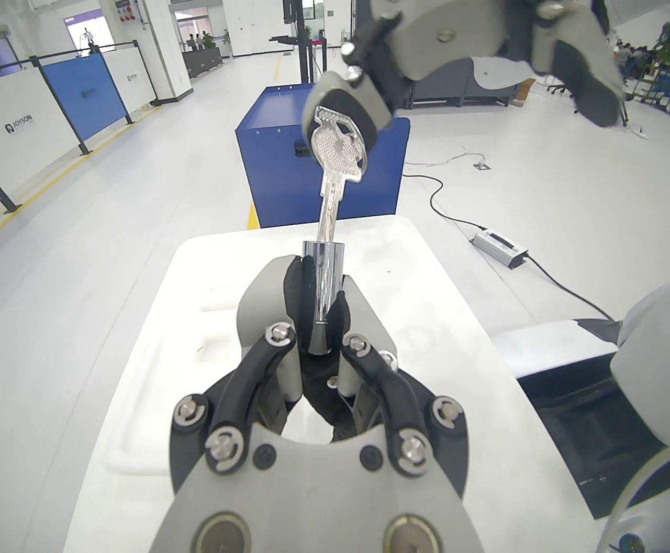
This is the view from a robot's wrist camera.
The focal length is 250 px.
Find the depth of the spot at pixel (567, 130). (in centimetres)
Around 290 cm
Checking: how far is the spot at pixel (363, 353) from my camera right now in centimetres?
Around 8 cm
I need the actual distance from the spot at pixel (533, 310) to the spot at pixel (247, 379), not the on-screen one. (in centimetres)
Around 151 cm
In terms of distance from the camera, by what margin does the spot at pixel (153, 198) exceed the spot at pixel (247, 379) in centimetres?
Around 206 cm
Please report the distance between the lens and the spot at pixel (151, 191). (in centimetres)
Around 224 cm
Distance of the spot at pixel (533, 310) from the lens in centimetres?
Around 116 cm
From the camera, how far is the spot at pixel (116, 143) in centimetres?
Around 346 cm
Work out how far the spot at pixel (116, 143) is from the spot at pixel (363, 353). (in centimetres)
Around 495 cm
